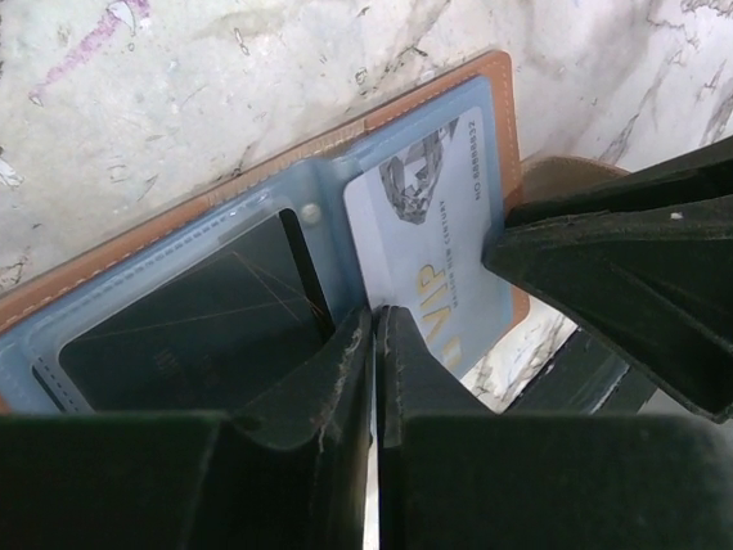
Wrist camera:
The along-axis distance from the fingertips to the thin card at 419,202 works out to 0.023 metres.
Relative to the gripper, the thin card at 419,202 is on the right.
